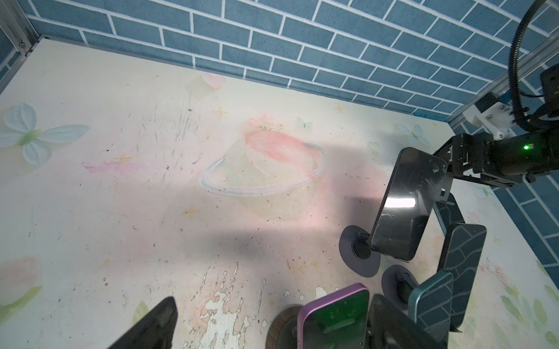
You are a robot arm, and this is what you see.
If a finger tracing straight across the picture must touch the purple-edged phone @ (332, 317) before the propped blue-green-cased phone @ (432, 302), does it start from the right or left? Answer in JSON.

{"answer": "left"}

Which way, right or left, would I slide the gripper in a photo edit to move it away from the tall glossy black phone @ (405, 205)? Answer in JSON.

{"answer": "left"}

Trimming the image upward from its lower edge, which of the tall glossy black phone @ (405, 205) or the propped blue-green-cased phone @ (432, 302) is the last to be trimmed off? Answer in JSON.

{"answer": "the tall glossy black phone"}

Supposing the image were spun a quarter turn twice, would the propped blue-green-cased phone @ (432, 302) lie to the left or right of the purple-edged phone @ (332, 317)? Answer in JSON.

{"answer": "left"}

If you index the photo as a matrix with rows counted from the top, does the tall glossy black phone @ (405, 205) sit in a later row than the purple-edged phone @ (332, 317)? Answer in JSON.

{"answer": "no"}

